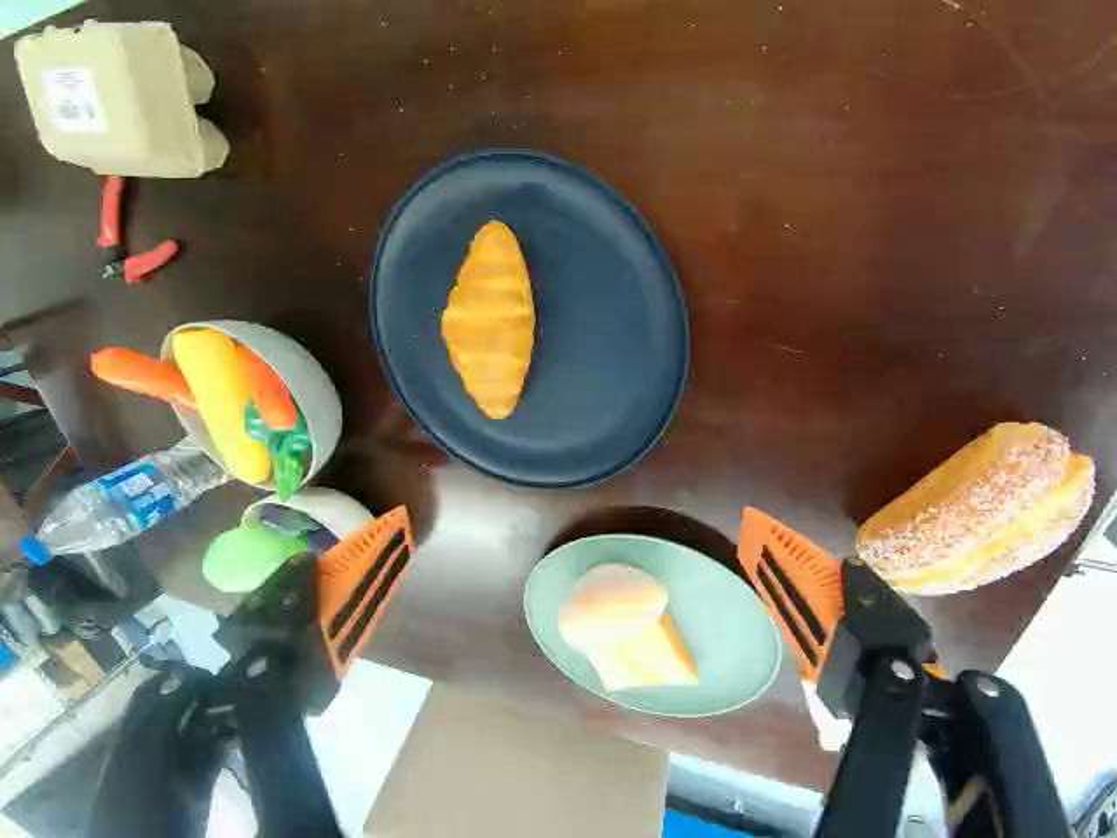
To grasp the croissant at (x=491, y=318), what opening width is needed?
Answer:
6.6 centimetres
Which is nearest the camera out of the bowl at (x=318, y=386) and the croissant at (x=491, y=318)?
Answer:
the croissant
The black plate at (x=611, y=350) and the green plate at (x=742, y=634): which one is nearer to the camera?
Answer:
the black plate
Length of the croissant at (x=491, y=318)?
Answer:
13.7 centimetres
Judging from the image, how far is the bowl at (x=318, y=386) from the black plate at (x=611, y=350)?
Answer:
25.9 centimetres
